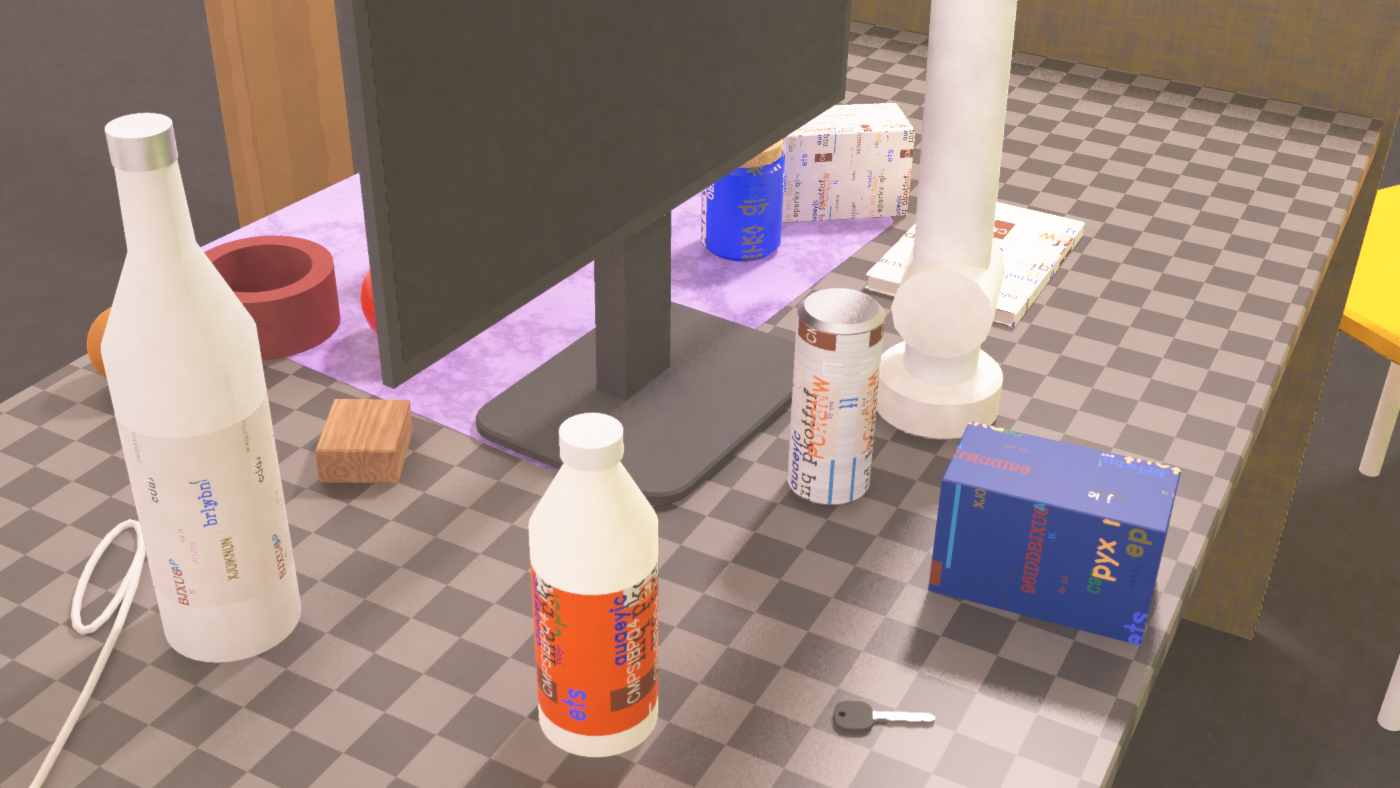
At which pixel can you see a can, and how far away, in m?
(834,395), 0.926 m

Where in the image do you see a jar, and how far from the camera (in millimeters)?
(745, 209), 1225 millimeters

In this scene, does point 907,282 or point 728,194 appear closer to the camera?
point 907,282

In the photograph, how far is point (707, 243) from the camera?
1258mm

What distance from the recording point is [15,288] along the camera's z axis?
8.588ft

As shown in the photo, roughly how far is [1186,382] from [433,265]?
0.580m

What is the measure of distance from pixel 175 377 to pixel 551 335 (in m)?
0.430

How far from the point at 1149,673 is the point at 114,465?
66.0 cm

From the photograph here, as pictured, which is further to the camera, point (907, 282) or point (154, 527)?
point (907, 282)

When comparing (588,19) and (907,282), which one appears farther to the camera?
(907,282)

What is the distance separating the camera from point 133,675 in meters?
0.836

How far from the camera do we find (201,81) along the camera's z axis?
3.438 metres

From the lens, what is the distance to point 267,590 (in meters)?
0.837

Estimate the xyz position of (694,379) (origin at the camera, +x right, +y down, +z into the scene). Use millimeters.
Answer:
(-4, -10, 1082)

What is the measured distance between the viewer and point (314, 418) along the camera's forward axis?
1.052 meters

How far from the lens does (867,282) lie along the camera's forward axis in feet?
4.040

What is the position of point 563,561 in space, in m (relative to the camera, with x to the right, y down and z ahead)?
(-0.065, 0.079, 0.724)

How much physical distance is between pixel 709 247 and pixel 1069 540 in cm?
49.5

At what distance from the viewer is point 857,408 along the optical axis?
36.78 inches
